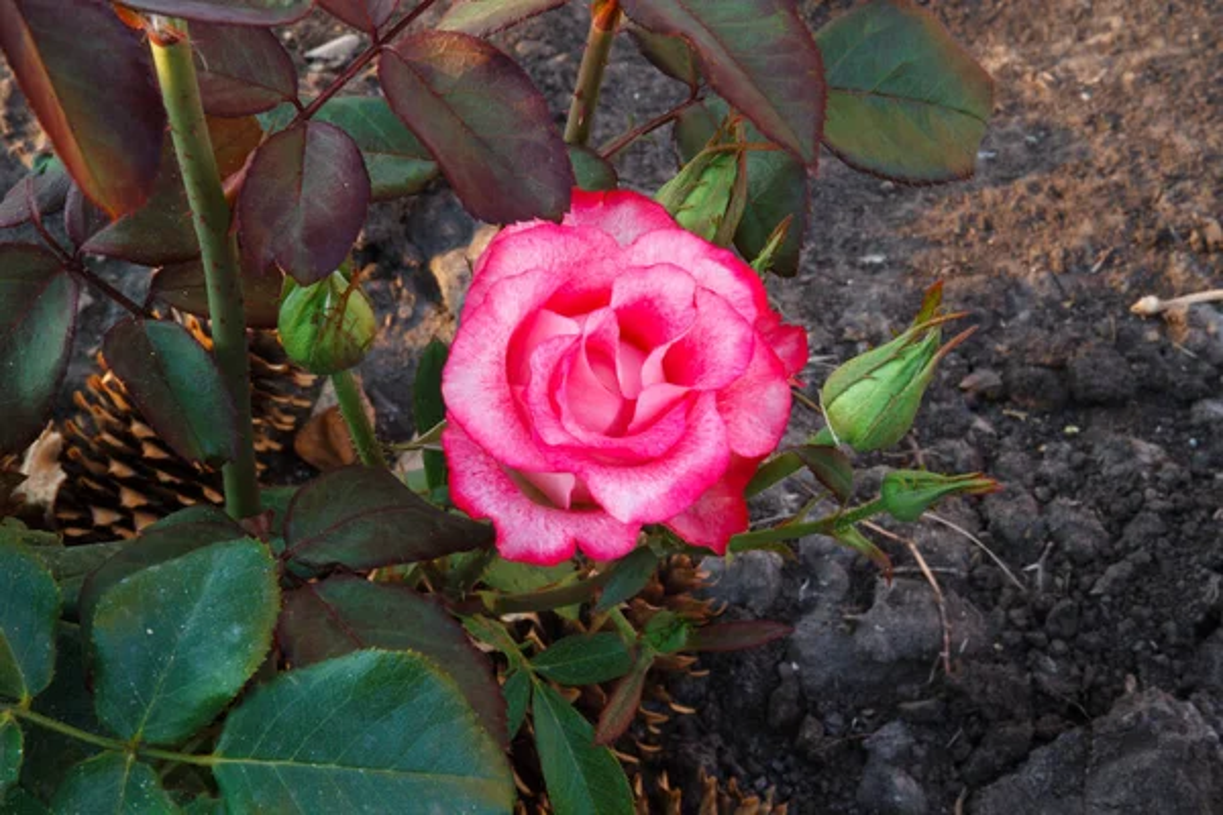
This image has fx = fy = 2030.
Prompt: what's the real distance the surface at [92, 100] to the rose bloom seen at [614, 382]
Roughly is fine.
Response: 121 mm

Prompt: what depth is the green leaf seen at [390, 630] at
Roughly is fine.
Response: 476 mm

Prompt: Does the camera see the rose stem seen at [210, 243] from a shorter distance than the surface at [35, 502]?
Response: Yes

Prompt: Need depth of the surface at [669, 327] from the camera. Roughly is fine.
Response: 423 mm

Prompt: Find which of the surface at [92, 100] and the surface at [528, 119] lies farther from the camera.
Response: The surface at [528, 119]

Prompt: What depth would a depth sensor at the camera report for the rose bloom seen at [614, 382]? Roughly is fine.
Response: 427 mm

Prompt: Looking at this photo, what's the depth of the rose petal seen at [490, 369]? Roughly is fine.
Response: 422 mm

